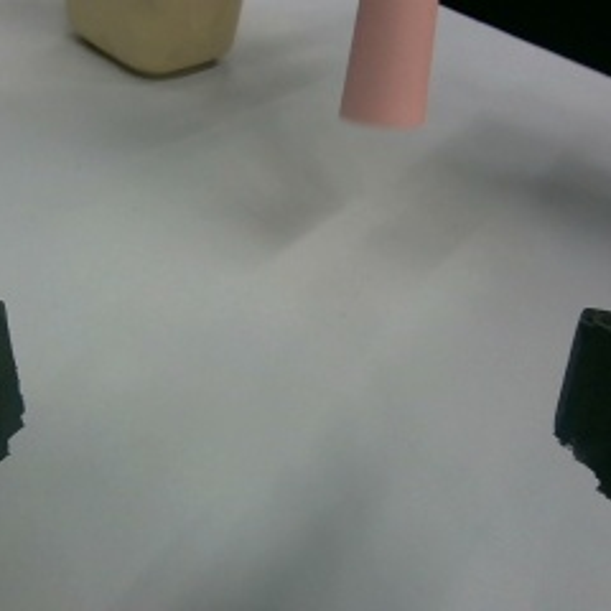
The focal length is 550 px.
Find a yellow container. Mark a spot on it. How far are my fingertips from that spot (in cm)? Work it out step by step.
Where the fingertips would meet: at (281, 342), depth ~ 11.4 cm
Yellow container: at (164, 36), depth ~ 29.2 cm
Forward = object depth - fingertip depth = 29.2 - 11.4 = 17.8 cm
Right of the fingertips ~ -4.7 cm
Down from the fingertips ~ -15.0 cm
Total distance = sqrt(forward**2 + right**2 + down**2) = sqrt(17.8**2 + (-4.7)**2 + (-15.0)**2) = 23.7 cm
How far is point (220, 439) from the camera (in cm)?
16.7
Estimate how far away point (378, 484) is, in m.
0.17
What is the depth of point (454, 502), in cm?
16.8
